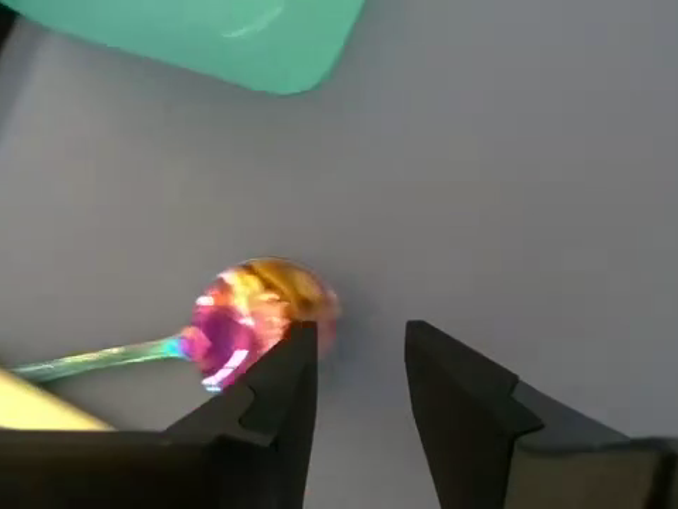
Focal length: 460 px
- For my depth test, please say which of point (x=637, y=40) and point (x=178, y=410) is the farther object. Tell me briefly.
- Point (x=178, y=410) lies farther out.
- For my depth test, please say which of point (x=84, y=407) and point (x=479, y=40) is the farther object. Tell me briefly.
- Point (x=84, y=407) lies farther out.
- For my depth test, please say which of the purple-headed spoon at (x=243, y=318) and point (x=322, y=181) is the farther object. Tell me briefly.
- Point (x=322, y=181) lies farther out.
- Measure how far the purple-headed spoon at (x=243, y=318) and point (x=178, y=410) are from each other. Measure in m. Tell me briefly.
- My estimate is 0.053 m.
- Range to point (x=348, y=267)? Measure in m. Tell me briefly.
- 0.153 m, roughly.
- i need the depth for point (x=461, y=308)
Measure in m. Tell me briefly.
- 0.140 m or so.
